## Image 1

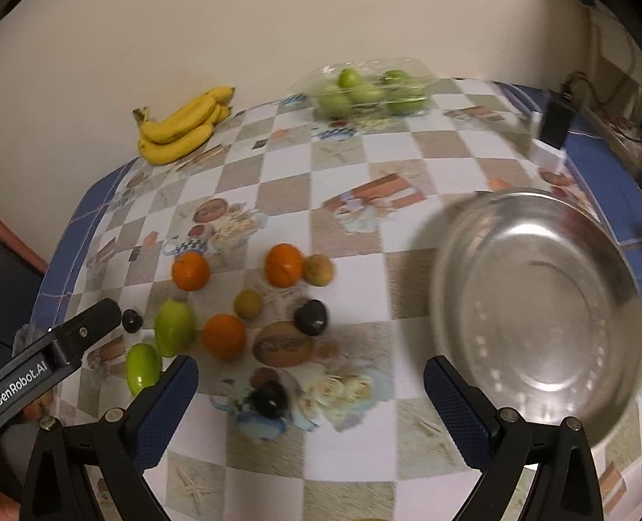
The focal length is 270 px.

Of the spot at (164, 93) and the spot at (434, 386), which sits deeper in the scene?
That would be the spot at (164, 93).

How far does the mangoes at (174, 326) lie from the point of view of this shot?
209 mm, roughly.

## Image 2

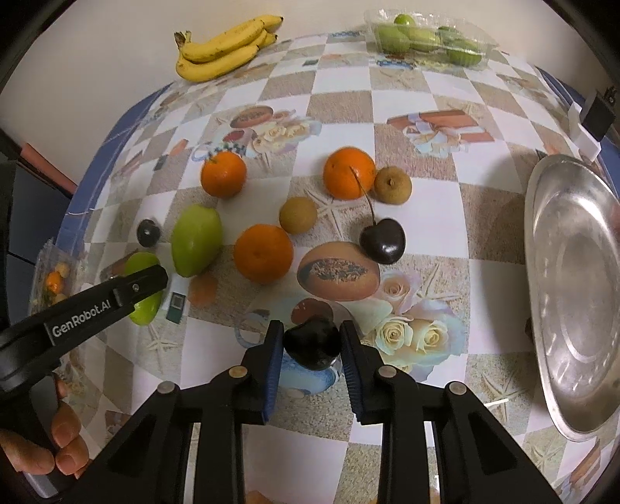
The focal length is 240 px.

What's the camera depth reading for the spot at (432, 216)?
The spot at (432, 216) sits about 146 mm away.

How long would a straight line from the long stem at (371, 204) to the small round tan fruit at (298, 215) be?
That's roughly 50 mm.

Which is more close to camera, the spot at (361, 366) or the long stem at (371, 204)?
The spot at (361, 366) is the nearer one.

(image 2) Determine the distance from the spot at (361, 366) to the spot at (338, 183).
Straight line: 109 mm.

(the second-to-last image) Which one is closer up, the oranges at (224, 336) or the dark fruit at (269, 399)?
The dark fruit is nearer.

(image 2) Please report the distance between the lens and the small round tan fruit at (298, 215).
Its depth is about 148 mm.

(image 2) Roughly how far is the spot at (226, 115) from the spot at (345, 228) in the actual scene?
Around 220 mm, point to point.

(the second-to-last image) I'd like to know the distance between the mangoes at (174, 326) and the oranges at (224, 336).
Estimated: 56 mm.

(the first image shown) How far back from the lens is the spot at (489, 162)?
Roughly 263 mm.

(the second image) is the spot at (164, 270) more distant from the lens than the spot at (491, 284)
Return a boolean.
True

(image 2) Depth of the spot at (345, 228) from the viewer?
The spot at (345, 228) sits about 159 mm away.

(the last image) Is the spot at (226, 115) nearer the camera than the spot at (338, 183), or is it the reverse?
Closer: the spot at (338, 183)

